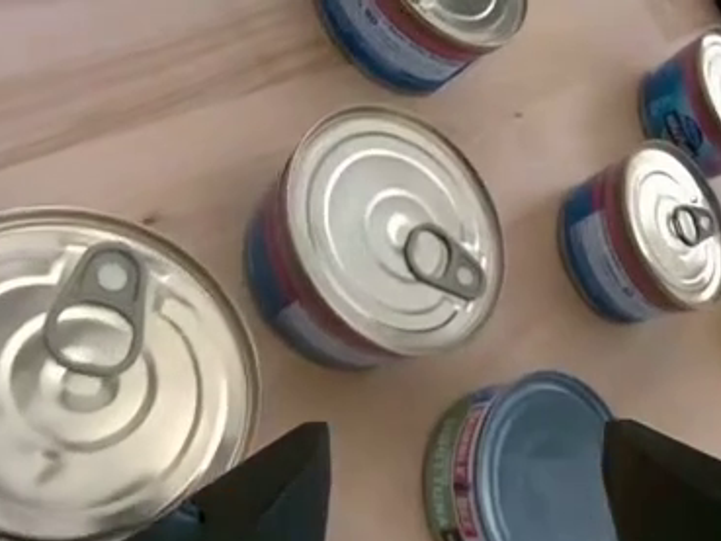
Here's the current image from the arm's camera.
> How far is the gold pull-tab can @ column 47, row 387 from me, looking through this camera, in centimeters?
about 14.5 centimeters
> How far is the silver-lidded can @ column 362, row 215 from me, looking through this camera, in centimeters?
about 20.6 centimeters
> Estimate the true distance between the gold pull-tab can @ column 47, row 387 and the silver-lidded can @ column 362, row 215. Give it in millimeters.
about 106 millimeters
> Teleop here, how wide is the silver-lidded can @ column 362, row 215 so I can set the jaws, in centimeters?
about 9.3 centimeters
